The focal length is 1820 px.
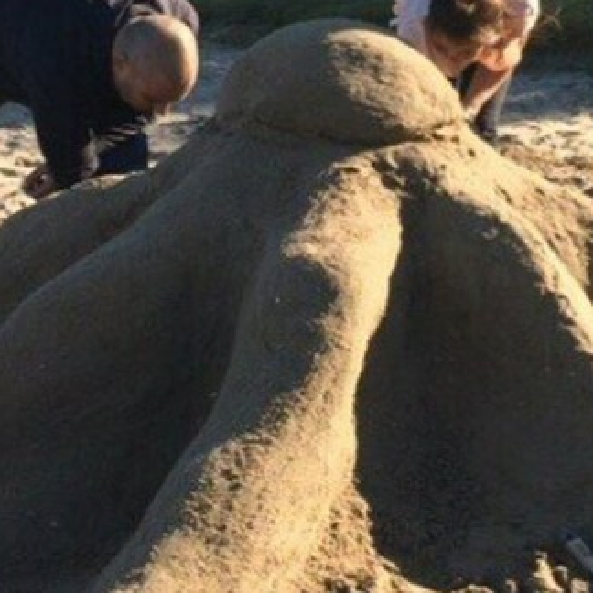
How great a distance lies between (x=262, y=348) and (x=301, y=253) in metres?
0.21

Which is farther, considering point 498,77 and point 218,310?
point 498,77

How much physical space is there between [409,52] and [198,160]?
0.54 meters

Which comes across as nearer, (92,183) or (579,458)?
(579,458)

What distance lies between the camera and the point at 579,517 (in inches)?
140

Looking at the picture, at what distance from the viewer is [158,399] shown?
3.87 metres

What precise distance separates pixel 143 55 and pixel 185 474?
58.4 inches

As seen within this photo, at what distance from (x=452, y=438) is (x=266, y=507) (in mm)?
632

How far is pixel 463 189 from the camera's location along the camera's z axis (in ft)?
12.8

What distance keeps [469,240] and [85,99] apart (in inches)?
54.7

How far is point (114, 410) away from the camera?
3.85m

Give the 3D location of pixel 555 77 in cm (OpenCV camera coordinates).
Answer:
(159, -134, 1106)

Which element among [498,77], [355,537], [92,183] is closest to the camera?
[355,537]

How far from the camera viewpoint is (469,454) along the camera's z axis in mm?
3749

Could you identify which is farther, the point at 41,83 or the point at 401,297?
the point at 41,83

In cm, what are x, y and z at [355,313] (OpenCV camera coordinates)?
(12, 3, 358)

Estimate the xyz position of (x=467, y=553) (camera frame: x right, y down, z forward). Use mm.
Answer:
(332, 497, 3537)

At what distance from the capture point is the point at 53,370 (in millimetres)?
3826

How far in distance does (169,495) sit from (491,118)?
314cm

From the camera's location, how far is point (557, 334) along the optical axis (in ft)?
12.3

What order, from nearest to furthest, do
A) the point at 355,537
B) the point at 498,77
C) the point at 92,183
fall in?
the point at 355,537 → the point at 92,183 → the point at 498,77

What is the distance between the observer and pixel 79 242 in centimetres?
447

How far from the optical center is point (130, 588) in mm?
3126
